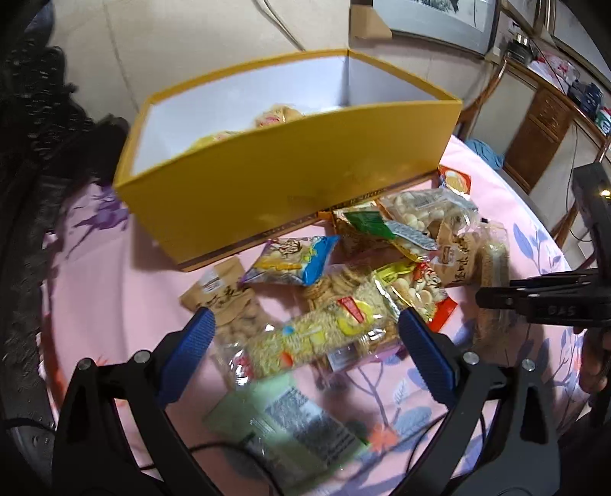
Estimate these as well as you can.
Q1. How far into the scene is the yellow box at <290, 183>, counting from the camera?
A1. approx. 18 centimetres

Q2. How far does the long yellow packet at <317, 335> lie from the point of view of this shot?
A2. approx. 13 centimetres

Q3. Which is at a greater distance from the camera, the spot at pixel <482, 203> or the spot at pixel <423, 281>?
A3. the spot at pixel <482, 203>

Q4. Which of the spot at pixel <189, 151> or the spot at pixel <307, 93> is the shorter distance from the camera?
A4. the spot at pixel <189, 151>

Q5. As seen in the photo, which lies farther from the camera: the spot at pixel <293, 226> or the spot at pixel <185, 173>?
A5. the spot at pixel <293, 226>

